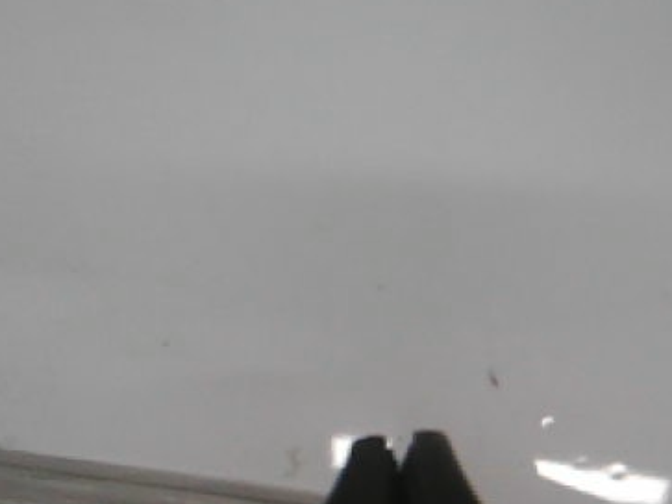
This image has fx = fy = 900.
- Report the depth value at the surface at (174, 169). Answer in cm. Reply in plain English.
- Approximately 18.0 cm.
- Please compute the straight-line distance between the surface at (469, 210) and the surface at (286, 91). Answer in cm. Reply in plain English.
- They're about 4.3 cm apart.
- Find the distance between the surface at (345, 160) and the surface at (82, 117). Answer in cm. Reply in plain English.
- About 5.3 cm apart.
